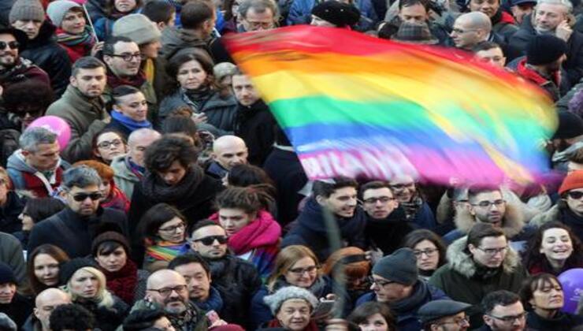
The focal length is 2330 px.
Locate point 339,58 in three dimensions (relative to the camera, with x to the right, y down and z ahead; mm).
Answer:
(289, -648, 14141)

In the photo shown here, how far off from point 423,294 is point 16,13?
6268 millimetres

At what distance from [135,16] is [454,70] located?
8.44 m

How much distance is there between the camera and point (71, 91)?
2088 cm

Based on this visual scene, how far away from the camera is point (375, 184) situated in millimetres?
19266

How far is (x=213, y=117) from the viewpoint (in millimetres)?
21547

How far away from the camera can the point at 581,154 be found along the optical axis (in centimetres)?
2002

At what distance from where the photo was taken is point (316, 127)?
13523 millimetres

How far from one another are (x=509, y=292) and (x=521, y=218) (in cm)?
179

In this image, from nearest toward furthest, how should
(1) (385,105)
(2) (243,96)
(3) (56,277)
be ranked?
(1) (385,105) → (3) (56,277) → (2) (243,96)

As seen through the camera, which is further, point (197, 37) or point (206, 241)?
point (197, 37)

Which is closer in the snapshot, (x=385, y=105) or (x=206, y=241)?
(x=385, y=105)

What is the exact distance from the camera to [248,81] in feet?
68.6

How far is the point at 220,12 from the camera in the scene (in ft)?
82.0

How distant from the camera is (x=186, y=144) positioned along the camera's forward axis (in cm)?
1898

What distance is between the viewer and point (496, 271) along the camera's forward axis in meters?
18.6

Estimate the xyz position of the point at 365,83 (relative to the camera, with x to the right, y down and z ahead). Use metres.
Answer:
(0.44, -0.49, 13.95)

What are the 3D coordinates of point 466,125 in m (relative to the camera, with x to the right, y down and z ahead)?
(1.03, -0.23, 13.74)

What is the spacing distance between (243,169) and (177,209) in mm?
794

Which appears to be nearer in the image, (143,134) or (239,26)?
(143,134)

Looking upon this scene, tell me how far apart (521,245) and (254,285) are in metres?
2.49

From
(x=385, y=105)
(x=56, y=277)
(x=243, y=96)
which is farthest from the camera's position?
(x=243, y=96)

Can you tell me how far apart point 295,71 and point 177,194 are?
207 inches
